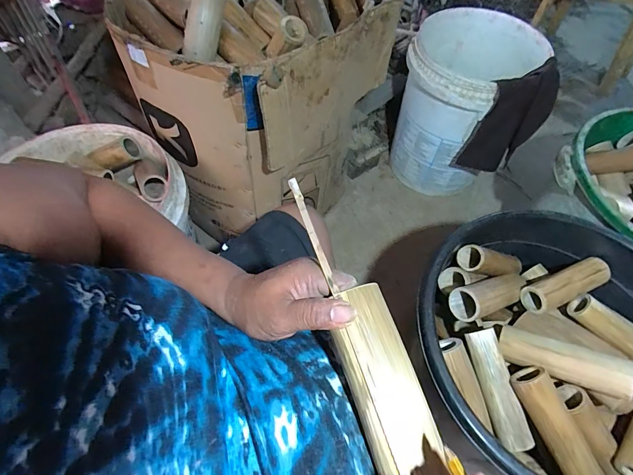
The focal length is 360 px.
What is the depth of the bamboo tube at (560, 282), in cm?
67.8
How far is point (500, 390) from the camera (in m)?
0.55
